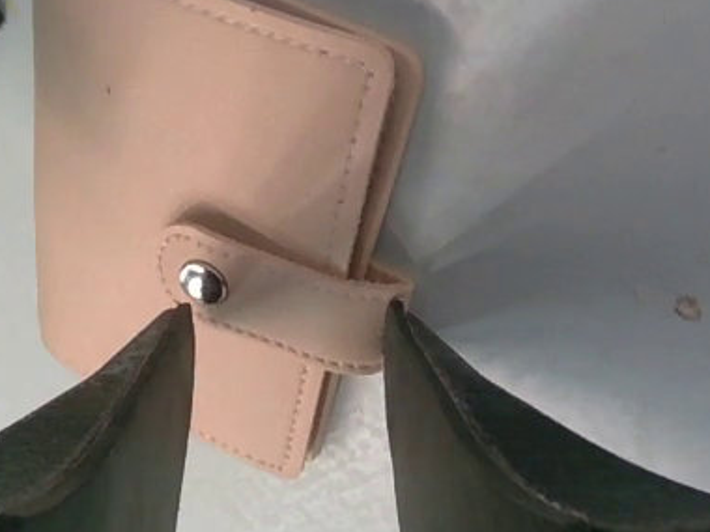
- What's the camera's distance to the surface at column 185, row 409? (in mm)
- 141 millimetres
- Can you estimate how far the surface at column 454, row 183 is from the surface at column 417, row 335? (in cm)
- 2.6 centimetres
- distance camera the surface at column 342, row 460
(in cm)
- 18.3 centimetres
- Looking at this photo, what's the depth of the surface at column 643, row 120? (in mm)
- 113 millimetres
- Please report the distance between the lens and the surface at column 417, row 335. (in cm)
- 12.8 centimetres
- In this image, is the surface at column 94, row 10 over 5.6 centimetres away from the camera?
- yes
